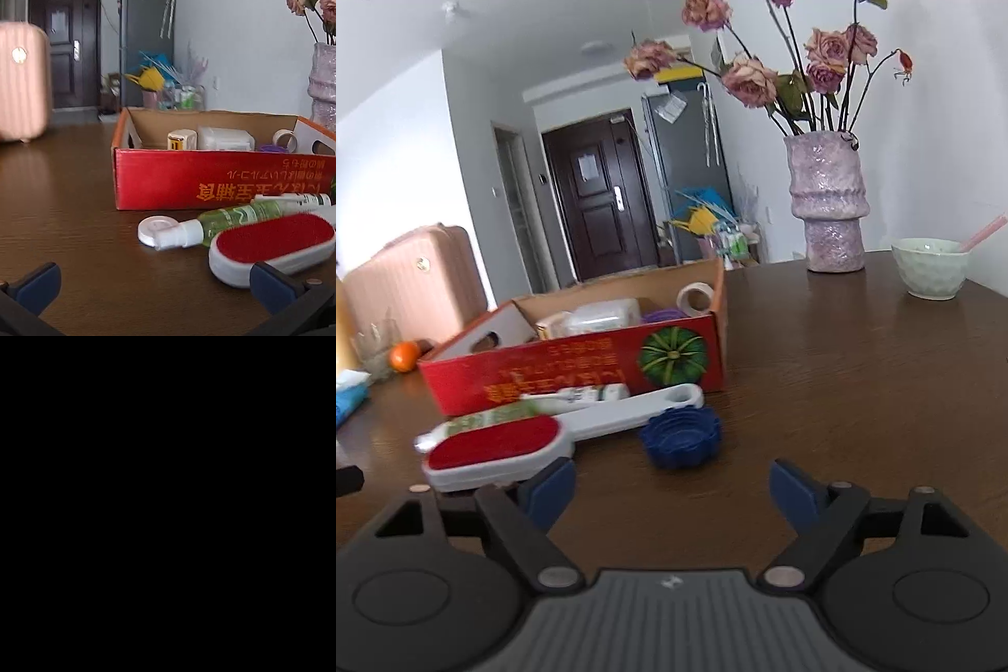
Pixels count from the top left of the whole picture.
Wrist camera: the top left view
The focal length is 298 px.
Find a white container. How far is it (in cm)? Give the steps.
Location: (223, 138)
Edges: (197, 138), (254, 139)
Span in pixels = √((254 − 197)² + (139 − 138)²) = 57 px
Physical span ≈ 9.2 cm
Distance from the camera = focal length × physical span / span in pixels = 298 × 9.2 / 57 = 48.1 cm
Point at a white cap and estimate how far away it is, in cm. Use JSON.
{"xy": [185, 235], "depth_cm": 25.4}
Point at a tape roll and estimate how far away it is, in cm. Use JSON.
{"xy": [285, 139], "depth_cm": 51.2}
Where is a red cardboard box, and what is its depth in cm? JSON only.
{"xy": [241, 181], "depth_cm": 31.2}
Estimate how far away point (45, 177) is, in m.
0.407
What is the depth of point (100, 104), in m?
4.603
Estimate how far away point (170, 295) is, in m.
0.216
